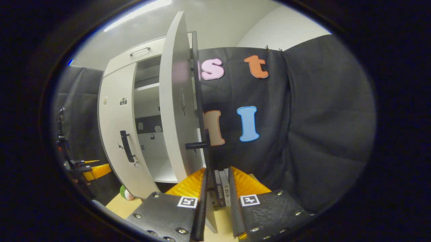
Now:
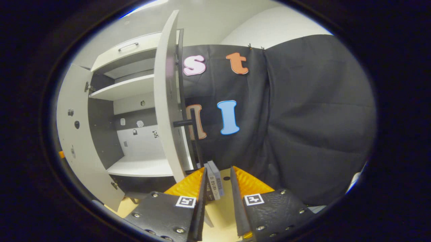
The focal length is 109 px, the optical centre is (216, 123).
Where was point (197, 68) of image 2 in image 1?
[215, 72]
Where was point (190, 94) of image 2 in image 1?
[209, 100]
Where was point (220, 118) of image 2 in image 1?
[240, 124]
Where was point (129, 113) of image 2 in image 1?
[147, 118]
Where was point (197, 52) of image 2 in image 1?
[214, 55]
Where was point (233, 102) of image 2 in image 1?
[254, 108]
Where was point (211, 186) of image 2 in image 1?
[225, 194]
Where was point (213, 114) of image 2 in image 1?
[233, 120]
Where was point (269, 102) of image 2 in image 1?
[290, 107]
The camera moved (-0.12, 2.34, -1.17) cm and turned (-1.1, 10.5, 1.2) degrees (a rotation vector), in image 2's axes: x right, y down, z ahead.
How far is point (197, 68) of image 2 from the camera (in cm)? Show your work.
In image 1: (215, 72)
Lens distortion: too large to triangulate
Depth by eye: about 49.9 cm
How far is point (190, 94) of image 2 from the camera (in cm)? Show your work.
In image 1: (209, 100)
Lens distortion: too large to triangulate
Depth by eye: about 48.7 cm
